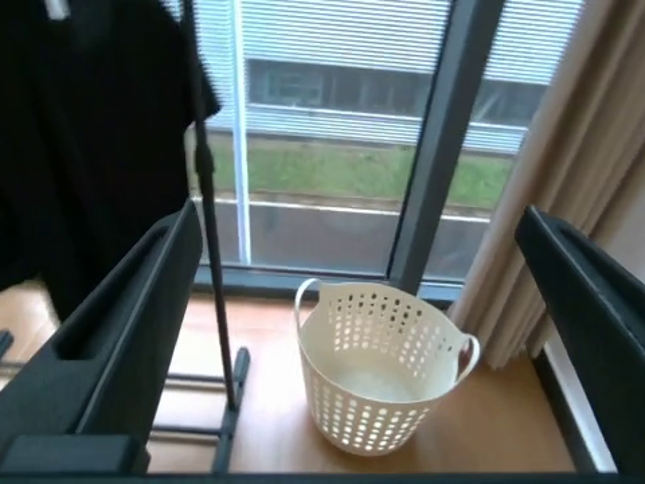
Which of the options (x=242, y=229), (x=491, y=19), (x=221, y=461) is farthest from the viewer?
(x=242, y=229)

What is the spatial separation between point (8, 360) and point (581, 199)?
1607 millimetres

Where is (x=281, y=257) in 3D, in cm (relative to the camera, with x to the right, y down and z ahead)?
(-15.1, 5.9, 166.2)

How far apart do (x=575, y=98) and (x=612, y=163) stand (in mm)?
219

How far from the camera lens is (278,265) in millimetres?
1686

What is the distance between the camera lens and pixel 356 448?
1104mm

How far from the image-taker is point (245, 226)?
1584 mm

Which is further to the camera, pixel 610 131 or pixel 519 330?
pixel 519 330

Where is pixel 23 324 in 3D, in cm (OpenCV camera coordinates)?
(-92.3, 25.6, 134.0)

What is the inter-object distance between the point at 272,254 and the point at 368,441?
0.793 m

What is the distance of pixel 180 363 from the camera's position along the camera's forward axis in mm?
1290

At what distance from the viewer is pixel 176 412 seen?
118.3 centimetres

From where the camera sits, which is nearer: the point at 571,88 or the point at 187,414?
the point at 571,88

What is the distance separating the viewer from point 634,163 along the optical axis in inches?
41.60

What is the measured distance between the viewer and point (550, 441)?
1.211m

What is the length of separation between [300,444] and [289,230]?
0.742 meters

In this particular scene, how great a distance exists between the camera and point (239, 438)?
1.145 metres

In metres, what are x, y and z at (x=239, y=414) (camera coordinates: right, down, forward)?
(-0.225, 0.478, 1.195)

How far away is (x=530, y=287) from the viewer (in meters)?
1.215

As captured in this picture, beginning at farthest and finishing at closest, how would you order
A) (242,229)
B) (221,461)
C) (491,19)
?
(242,229) → (221,461) → (491,19)

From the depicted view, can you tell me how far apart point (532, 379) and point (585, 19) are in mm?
1052

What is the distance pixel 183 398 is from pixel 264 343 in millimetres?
285
